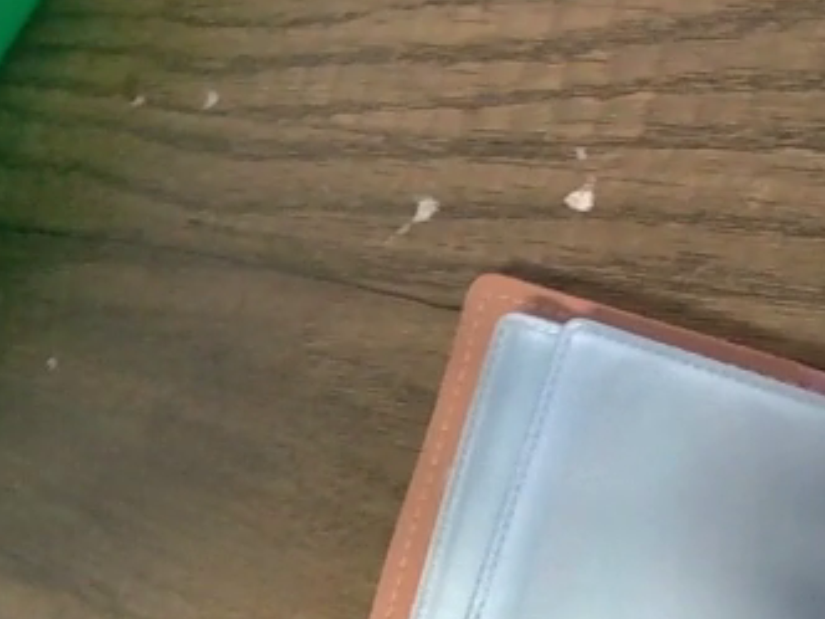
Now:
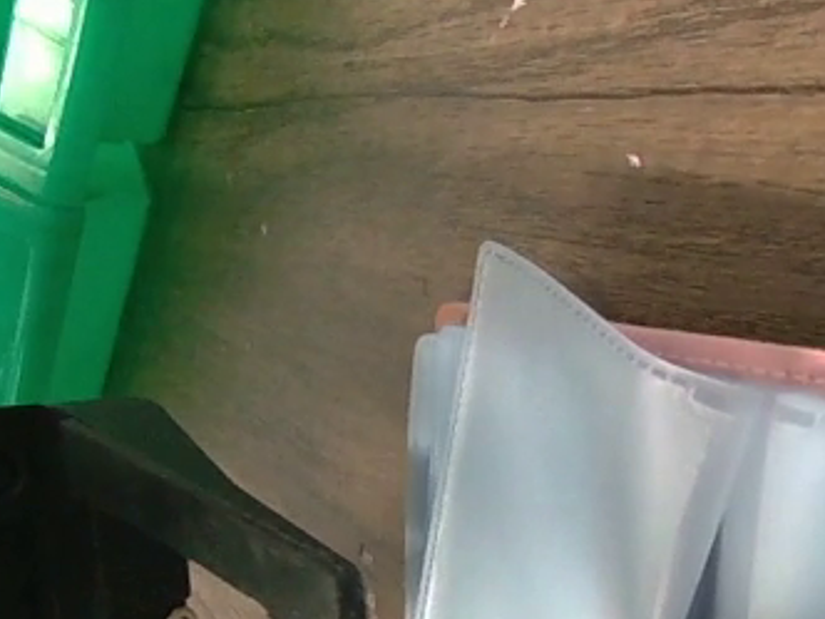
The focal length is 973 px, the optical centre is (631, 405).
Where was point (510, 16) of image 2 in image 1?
[410, 226]
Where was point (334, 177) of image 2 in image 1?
[165, 328]
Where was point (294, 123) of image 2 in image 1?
[107, 262]
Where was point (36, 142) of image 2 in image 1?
out of view
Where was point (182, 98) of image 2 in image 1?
out of view
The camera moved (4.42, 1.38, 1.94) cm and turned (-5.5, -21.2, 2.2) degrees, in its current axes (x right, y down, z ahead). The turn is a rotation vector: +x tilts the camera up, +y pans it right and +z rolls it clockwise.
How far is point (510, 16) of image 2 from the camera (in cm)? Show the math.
Same point in image 1: (410, 226)
Lens distortion: small
Without the rotation = (410, 226) rotated by (5.5, 21.2, -2.2) degrees = (765, 132)
Parallax in x = 765 − 510 = 255 px
Pixels from centre = 765 − 631 = 134 px
Depth = (focal length × move right − pixels from centre × move ahead) ÷ parallax = (973 × 4.42 − 134 × 1.94) ÷ 255 = (4300.66 − 259.96) ÷ 255 = 4040.7 ÷ 255 = 15.8 cm
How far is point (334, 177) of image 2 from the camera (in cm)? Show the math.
Same point in image 1: (165, 328)
Lens distortion: small
Without the rotation = (165, 328) rotated by (5.5, 21.2, -2.2) degrees = (550, 254)
Parallax in x = 550 − 334 = 216 px
Pixels from centre = 550 − 631 = -81 px
Depth = (focal length × move right − pixels from centre × move ahead) ÷ parallax = (973 × 4.42 − (-81) × 1.94) ÷ 216 = (4300.66 − (-157.14)) ÷ 216 = 4457.8 ÷ 216 = 20.6 cm
